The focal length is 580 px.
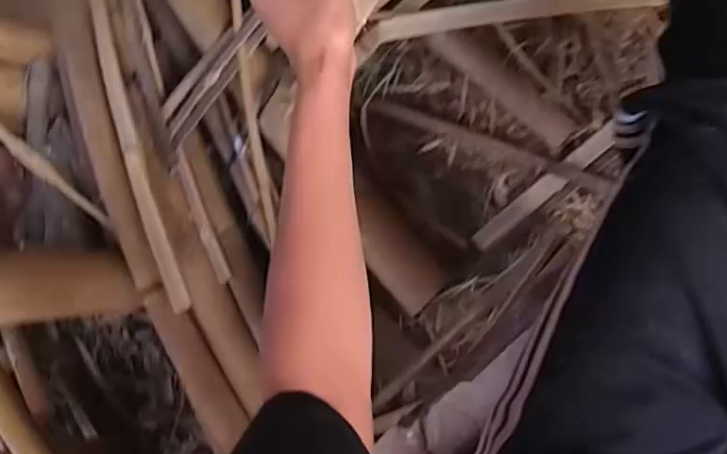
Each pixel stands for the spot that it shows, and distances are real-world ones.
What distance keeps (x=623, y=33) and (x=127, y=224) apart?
0.74 m

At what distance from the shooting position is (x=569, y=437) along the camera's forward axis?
33.6cm

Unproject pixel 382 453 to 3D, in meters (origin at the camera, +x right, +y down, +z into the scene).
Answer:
(0.010, 0.209, 0.513)

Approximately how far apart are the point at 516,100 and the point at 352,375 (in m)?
0.46

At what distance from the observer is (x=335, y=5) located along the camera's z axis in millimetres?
406

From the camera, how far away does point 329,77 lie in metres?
0.41

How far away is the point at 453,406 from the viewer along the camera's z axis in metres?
0.49

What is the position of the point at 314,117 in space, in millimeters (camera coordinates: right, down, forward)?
(-37, -77, 409)

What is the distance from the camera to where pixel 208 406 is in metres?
0.80

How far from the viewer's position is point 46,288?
1028mm

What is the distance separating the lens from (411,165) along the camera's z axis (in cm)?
80.0

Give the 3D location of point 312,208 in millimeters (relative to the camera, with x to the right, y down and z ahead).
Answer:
(-36, -13, 401)

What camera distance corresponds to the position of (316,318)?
38.3 centimetres

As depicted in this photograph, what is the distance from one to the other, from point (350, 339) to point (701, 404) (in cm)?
23.9

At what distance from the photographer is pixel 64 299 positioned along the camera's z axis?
39.32 inches
